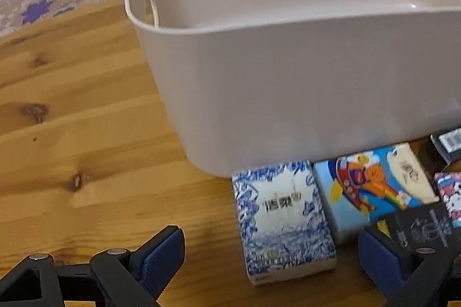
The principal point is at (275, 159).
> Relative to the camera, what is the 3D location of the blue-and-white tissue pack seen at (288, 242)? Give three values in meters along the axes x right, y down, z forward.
(0.008, 0.049, 0.179)
